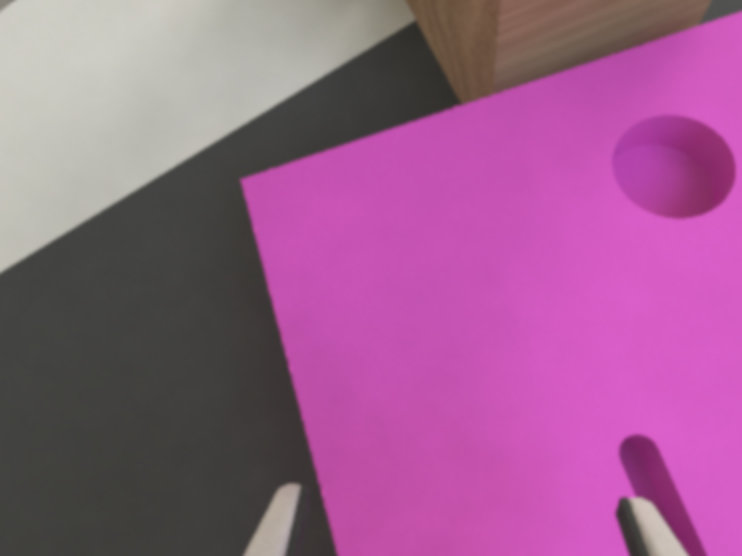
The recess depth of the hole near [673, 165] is 15 mm.
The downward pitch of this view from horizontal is 68°.
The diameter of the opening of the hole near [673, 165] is 33 mm.
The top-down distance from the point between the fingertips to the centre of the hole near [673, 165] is 107 mm.
